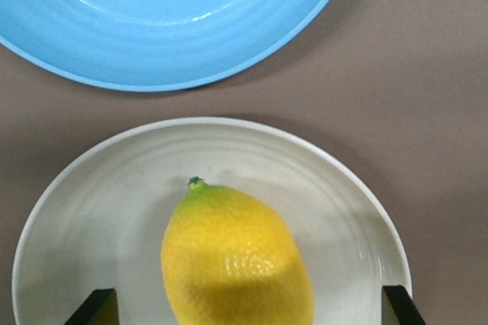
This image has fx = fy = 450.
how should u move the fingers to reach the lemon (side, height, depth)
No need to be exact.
Left by 1 cm, up by 0 cm, forward by 1 cm

